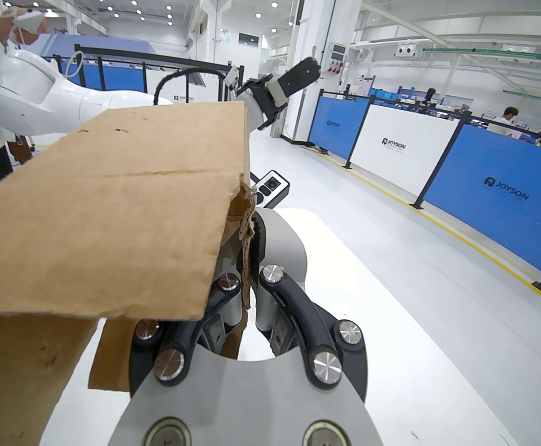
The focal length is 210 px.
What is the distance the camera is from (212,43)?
458.6 cm

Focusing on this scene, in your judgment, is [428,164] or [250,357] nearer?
[250,357]

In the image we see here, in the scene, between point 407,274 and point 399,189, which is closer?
point 407,274

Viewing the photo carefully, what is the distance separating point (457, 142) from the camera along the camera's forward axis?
2269mm

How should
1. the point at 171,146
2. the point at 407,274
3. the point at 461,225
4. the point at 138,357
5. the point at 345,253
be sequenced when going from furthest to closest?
1. the point at 461,225
2. the point at 407,274
3. the point at 345,253
4. the point at 171,146
5. the point at 138,357

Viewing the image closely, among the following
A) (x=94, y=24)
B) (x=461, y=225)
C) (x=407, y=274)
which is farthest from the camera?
(x=94, y=24)

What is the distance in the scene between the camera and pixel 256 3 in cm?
441.0

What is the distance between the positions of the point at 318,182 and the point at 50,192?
112.81 inches

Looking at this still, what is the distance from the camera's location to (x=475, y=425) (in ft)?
0.879

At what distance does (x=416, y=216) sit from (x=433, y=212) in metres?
0.306

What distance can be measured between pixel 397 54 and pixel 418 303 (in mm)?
5592

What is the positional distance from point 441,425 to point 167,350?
40.1cm

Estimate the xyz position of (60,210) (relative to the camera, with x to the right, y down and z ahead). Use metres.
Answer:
(-0.067, -0.004, 0.064)

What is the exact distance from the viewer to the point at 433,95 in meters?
4.388

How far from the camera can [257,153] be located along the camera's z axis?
344.2 centimetres

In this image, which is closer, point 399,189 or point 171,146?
point 171,146

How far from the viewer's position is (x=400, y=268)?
1.606 m

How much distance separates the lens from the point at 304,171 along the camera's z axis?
10.107ft

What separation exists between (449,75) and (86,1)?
7.939m

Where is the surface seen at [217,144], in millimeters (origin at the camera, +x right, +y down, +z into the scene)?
(-23, -32, 89)

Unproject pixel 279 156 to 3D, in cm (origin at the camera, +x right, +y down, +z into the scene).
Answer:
(11.2, -105.6, 352.2)

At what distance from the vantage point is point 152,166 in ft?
0.257

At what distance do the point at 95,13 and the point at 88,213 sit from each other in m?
7.505
